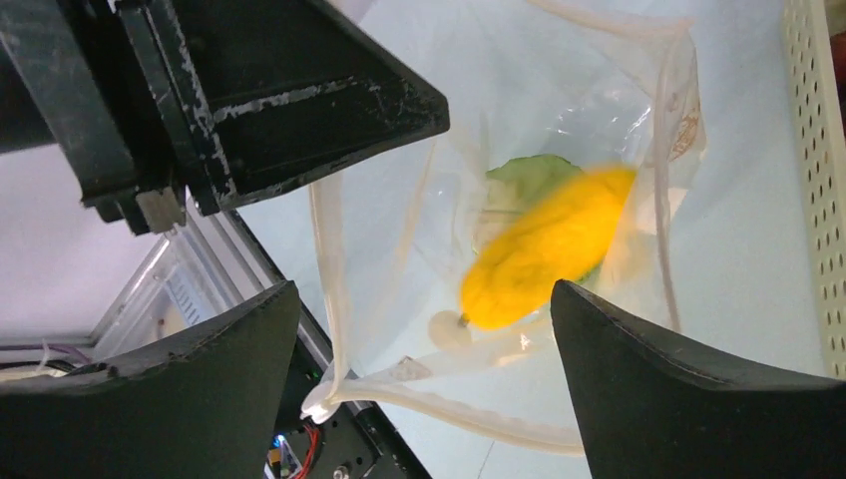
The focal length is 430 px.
Of the two sideways gaps around the bag at x=565, y=80, is the gap to the left border the larger one? yes
Pulling the pale yellow basket at x=803, y=45 toward the side edge of the photo it's farthest from: right or left? left
